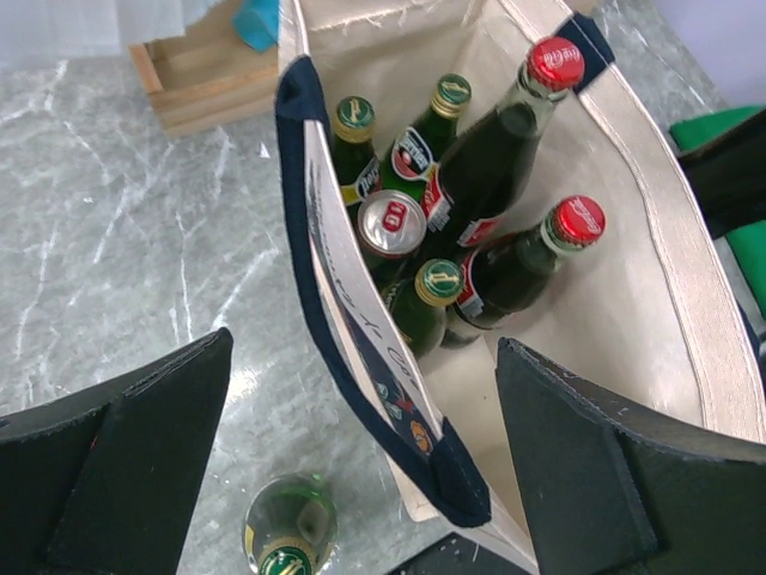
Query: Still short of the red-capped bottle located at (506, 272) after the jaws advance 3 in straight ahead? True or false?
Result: true
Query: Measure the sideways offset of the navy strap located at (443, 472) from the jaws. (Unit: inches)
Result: 1.2 in right.
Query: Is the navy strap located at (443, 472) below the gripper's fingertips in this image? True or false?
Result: True.
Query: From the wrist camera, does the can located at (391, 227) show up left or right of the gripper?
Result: Right, that's it.
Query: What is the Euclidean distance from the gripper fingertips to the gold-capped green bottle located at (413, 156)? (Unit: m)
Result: I'd put it at 0.265 m.
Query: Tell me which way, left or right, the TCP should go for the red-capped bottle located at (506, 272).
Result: Right, I think.
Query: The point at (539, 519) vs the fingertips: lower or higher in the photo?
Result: In the photo, the point at (539, 519) appears lower than the fingertips.
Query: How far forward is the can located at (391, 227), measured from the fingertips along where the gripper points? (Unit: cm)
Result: Something like 17.6 cm.
